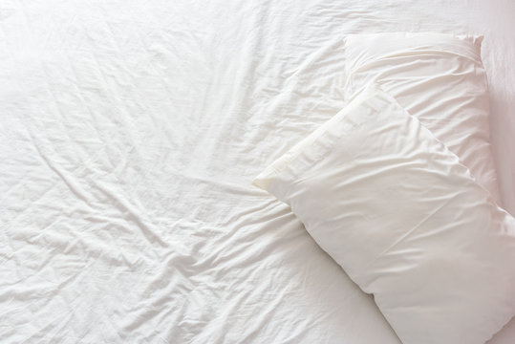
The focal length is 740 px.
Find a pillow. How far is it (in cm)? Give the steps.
Location: (432, 89)
Endpoints: (350, 35), (499, 194)
Size in the image = sqrt((499 - 350)^2 + (194 - 35)^2) = 218 px
Physical size: about 70.0 cm
Distance from the camera = focal length * physical size / size in the image = 740 * 70.0 / 218 = 237.6 cm
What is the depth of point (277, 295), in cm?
205.1
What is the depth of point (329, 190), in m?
2.078
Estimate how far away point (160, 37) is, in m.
2.617
